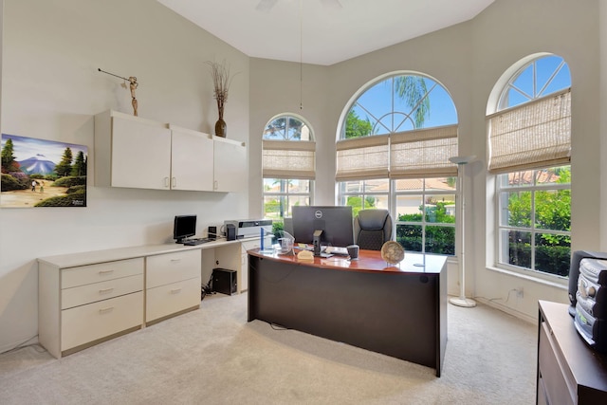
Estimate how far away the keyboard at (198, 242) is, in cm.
358.6
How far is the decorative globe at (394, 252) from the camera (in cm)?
234.4
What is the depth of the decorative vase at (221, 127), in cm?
406.6
